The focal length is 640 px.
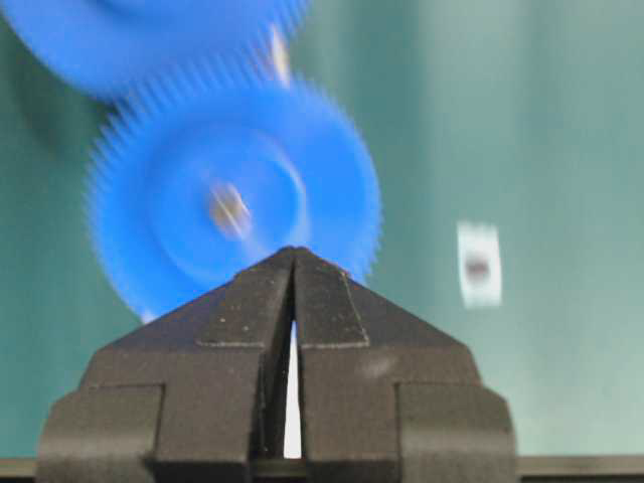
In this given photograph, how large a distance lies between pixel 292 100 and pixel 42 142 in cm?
12.9

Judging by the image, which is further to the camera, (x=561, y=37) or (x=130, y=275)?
(x=561, y=37)

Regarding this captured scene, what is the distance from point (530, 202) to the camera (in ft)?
0.886

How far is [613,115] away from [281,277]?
200 mm

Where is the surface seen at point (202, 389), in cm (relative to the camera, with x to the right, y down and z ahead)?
(-1.5, 2.1, 8.8)

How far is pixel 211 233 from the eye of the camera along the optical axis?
8.59 inches

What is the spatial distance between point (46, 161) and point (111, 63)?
0.076m

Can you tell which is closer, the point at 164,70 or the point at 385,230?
the point at 164,70

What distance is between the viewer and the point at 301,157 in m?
0.223

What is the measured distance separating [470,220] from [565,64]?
0.256 feet

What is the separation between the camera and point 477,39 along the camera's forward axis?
0.275 metres

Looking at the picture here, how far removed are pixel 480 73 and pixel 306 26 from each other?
78 mm

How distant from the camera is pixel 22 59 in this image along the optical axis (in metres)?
0.288

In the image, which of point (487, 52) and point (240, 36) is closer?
point (240, 36)

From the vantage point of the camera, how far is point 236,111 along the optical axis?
226mm

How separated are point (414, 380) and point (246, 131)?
0.489 feet

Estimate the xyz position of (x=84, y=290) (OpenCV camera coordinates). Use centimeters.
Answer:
(-10.0, 2.4, 28.2)

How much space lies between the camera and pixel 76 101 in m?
0.286

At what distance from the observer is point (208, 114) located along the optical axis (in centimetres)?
22.7

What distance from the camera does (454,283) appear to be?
27.1 centimetres

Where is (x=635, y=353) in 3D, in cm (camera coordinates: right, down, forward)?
(13.5, 4.9, 26.5)
